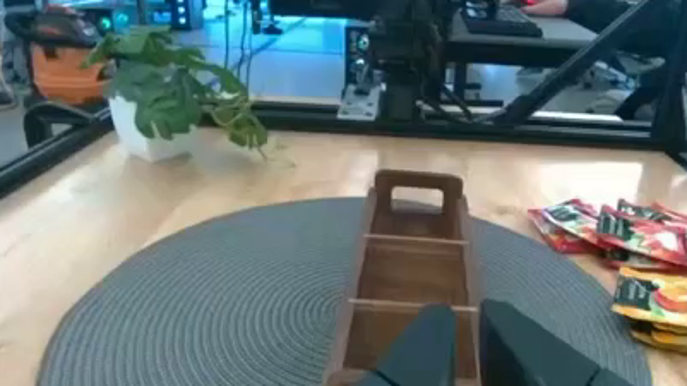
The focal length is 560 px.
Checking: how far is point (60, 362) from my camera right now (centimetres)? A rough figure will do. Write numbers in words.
Thirty-two centimetres.
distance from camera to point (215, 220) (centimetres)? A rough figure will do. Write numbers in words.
Forty-seven centimetres.
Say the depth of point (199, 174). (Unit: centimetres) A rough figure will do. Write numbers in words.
Fifty-seven centimetres.
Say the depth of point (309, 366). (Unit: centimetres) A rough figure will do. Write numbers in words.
Thirty-one centimetres.
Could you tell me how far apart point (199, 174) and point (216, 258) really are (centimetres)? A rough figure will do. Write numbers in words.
Seventeen centimetres.
